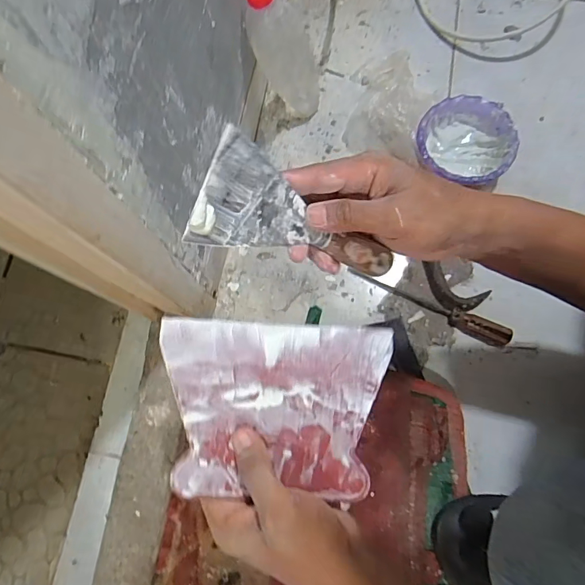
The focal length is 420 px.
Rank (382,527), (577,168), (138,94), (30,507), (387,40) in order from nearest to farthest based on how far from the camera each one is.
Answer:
(138,94) → (382,527) → (30,507) → (577,168) → (387,40)

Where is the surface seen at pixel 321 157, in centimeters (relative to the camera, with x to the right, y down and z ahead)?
(4.3, -20.2, 63.5)

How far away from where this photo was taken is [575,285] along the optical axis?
0.330m

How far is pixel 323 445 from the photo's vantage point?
0.999 feet

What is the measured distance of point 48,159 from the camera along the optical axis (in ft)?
0.693

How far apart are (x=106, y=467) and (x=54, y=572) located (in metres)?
0.141

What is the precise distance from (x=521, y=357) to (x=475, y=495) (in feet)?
0.588

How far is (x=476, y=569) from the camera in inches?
18.22

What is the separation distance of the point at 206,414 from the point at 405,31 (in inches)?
26.54

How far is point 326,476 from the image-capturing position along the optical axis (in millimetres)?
299

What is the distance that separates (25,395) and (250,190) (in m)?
0.515

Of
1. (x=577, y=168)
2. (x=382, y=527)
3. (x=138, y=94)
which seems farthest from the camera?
(x=577, y=168)

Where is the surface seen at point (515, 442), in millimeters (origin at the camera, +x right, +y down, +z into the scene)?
(273, 184, 519)

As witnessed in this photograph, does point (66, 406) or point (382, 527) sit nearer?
point (382, 527)

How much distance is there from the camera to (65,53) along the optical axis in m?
0.213

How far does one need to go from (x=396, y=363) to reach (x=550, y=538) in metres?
0.362

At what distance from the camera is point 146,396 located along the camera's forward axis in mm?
510

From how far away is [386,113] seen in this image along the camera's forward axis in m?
0.587

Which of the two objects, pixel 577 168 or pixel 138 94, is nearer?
pixel 138 94

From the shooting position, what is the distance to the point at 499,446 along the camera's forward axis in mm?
520

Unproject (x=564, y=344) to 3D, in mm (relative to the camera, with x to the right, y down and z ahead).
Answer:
(342, 65, 533)

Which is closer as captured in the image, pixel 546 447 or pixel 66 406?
pixel 546 447

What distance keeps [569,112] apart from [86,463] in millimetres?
829
